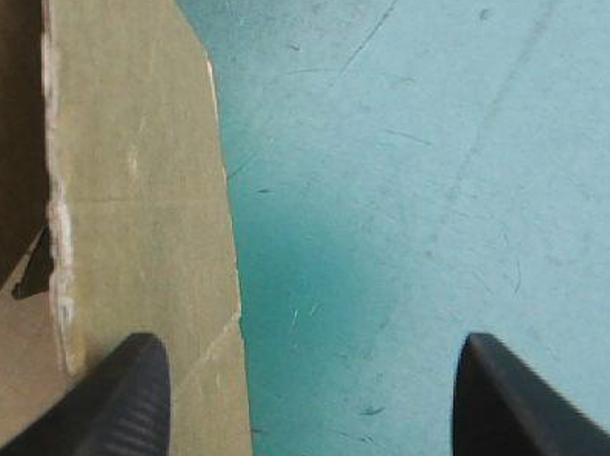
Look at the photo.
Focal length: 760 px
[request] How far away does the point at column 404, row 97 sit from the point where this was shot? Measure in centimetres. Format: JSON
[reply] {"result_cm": 28.5}
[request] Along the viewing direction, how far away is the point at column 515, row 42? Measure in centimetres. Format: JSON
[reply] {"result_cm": 28.6}
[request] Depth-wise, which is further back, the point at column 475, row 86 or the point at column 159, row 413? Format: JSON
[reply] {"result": "point at column 475, row 86"}
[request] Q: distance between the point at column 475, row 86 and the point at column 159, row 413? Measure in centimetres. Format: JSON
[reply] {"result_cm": 20.8}
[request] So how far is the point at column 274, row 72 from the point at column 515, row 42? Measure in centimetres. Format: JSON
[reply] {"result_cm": 9.2}
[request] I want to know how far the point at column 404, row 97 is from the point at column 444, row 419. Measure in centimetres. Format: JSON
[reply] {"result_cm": 12.2}
